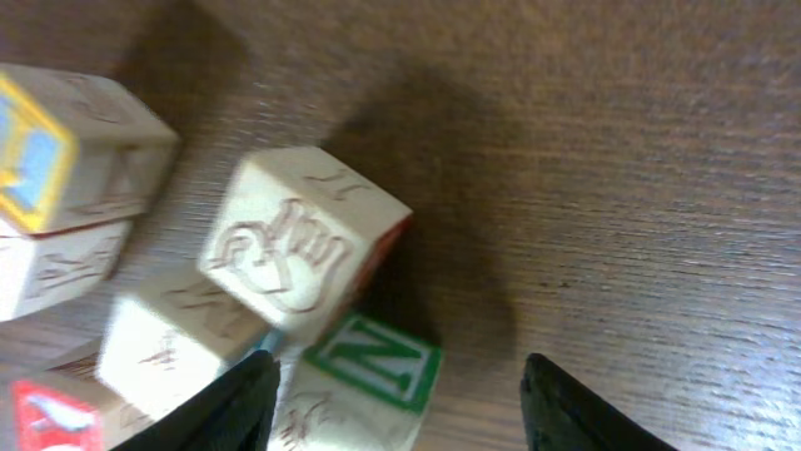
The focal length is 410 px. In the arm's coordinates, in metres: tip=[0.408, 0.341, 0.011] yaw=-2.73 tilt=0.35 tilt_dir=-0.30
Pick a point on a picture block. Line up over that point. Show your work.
Picture block: pixel (88, 144)
Where the gripper would land: (396, 373)
Gap right in the picture ≈ -0.069 m
Gap up in the picture ≈ 0.052 m
Picture right, in the arm's axes = (cos(yaw), sin(yaw)) = (cos(-2.73), sin(-2.73)) = (-0.916, -0.400)
Picture up, in the arm's axes = (-sin(yaw), cos(yaw)) = (0.400, -0.916)
Move = gap right × picture right + gap up × picture up = -0.069 × (-0.916, -0.400) + 0.052 × (0.400, -0.916) = (0.084, -0.020) m
Goal = tip + move = (0.408, 0.341) + (0.084, -0.020) = (0.492, 0.321) m
Length of the move = √(0.084² + (-0.020)²) = 0.086 m
Lined up before moving (within 0.02 m)? 0.086 ≥ 0.02, so no
